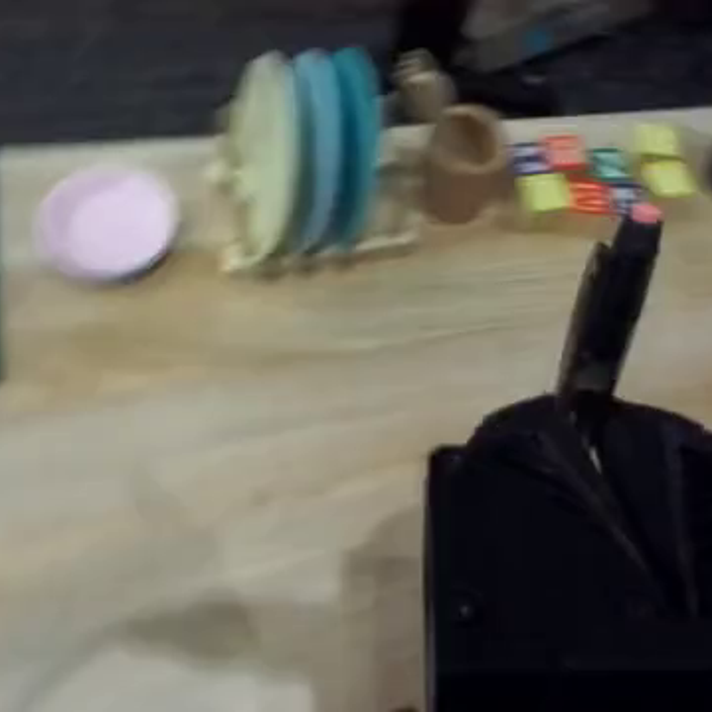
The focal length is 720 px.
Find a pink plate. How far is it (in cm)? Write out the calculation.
Location: (109, 224)
Opposite edges: (34, 223), (178, 223)
Size in the image = 178 - 34 = 144 px
Physical size: about 8.6 cm
Depth = focal length * physical size / size in the image = 720 * 8.6 / 144 = 43.0 cm
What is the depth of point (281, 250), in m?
0.46
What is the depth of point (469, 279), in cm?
50.4
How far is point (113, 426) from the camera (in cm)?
41.6
